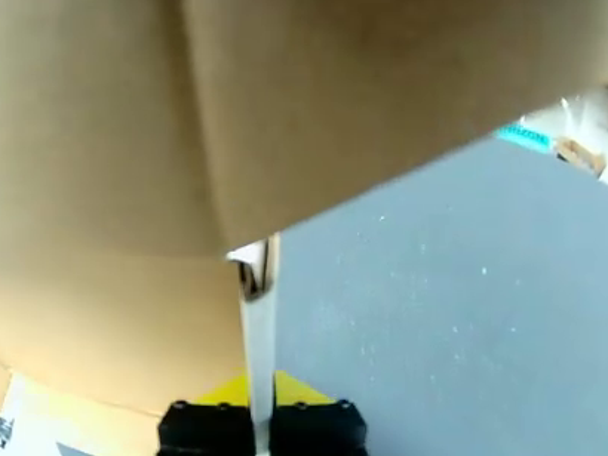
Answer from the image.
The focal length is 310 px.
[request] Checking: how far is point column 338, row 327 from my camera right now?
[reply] approx. 25.2 centimetres
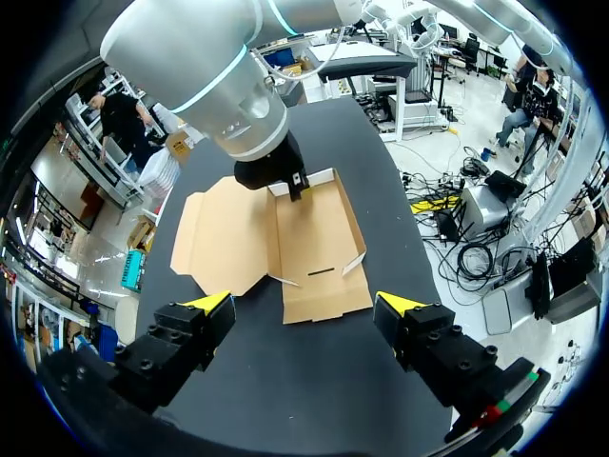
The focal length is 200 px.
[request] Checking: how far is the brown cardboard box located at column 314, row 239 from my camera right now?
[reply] approx. 35.5 centimetres
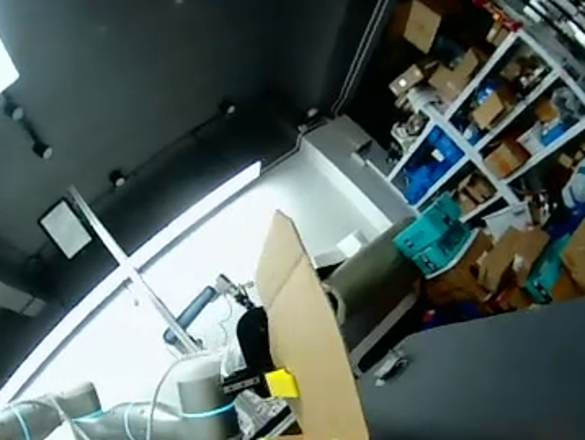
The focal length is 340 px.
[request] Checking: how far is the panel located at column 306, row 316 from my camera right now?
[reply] approx. 22.7 centimetres
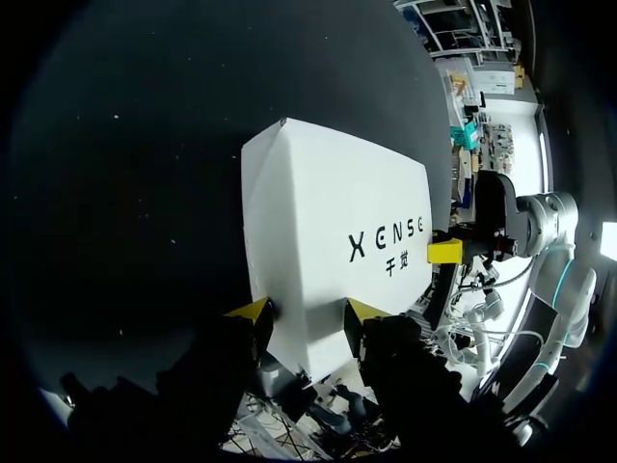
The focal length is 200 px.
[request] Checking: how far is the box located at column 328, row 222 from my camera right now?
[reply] approx. 10.2 centimetres
